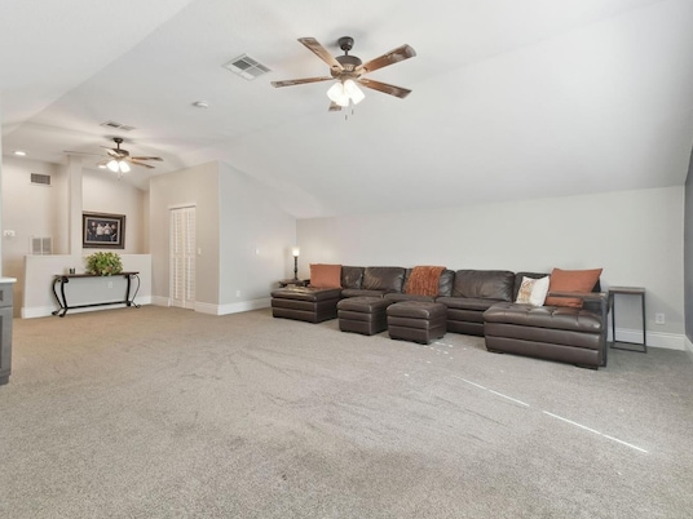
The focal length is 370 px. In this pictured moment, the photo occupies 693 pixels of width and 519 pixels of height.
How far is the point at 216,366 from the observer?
377cm

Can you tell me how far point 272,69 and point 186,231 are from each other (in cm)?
477

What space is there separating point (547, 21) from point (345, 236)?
16.9ft

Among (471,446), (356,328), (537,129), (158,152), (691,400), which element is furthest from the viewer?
(158,152)

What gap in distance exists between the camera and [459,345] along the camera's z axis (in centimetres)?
468

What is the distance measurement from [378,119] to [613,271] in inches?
145

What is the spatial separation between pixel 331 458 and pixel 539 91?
3874mm

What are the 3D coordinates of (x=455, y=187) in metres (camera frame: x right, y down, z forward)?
(1.69, -1.11, 5.80)

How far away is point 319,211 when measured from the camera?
7754mm

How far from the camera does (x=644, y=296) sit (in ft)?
14.9

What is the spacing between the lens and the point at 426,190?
6.06 m

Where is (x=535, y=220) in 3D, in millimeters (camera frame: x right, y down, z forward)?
(2798, -586, 5573)

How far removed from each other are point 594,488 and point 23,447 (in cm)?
314

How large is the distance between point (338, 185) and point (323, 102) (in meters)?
2.08

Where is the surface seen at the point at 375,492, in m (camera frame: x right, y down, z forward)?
(0.14, 1.12, 1.81)

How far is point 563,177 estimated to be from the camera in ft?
16.3

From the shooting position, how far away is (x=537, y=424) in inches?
101

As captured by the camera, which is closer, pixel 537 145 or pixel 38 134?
pixel 537 145

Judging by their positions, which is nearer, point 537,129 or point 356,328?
point 537,129

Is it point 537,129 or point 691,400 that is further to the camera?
point 537,129

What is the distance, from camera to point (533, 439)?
235 cm

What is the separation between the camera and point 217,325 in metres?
5.77

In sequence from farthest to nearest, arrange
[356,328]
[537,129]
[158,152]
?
[158,152]
[356,328]
[537,129]
